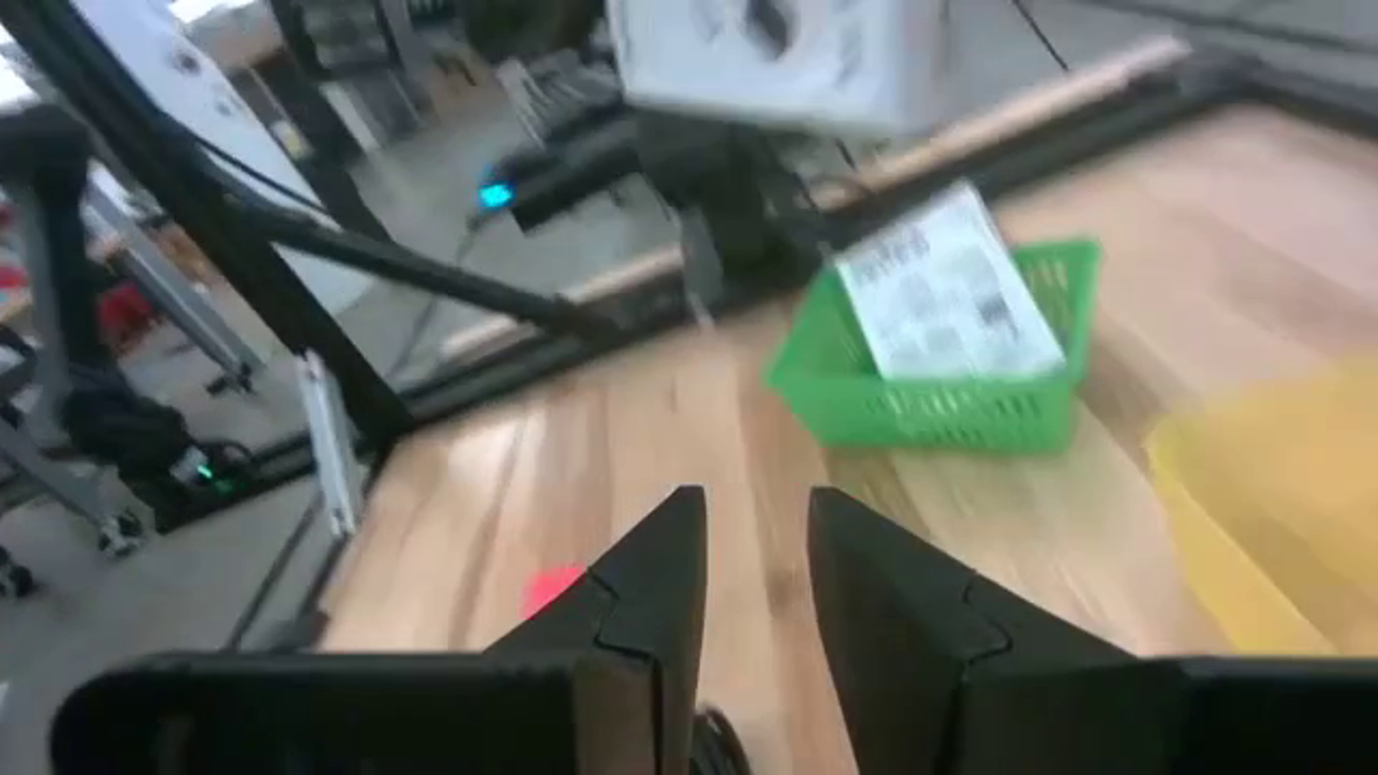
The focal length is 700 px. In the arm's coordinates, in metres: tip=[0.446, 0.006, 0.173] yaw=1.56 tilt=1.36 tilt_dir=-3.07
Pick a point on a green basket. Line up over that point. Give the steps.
Green basket: pixel (946, 386)
Going straight down, the gripper lands: below the image
Gap right in the image ≈ 0.063 m
Gap up in the image ≈ 0.185 m
Image right, in the arm's axes = (cos(yaw), sin(yaw)) = (cos(1.56), sin(1.56)) = (0.011, 1.000)
Image up, in the arm's axes = (-sin(yaw), cos(yaw)) = (-1.000, 0.011)
Move = gap right × image right + gap up × image up = 0.063 × (0.011, 1.000) + 0.185 × (-1.000, 0.011) = (-0.184, 0.065) m
New position = tip + move = (0.446, 0.006) + (-0.184, 0.065) = (0.262, 0.071) m
Distance to move = √((-0.184)² + 0.065²) = 0.195 m
Lined up before moving (within 0.02 m)? 0.195 ≥ 0.02, so no
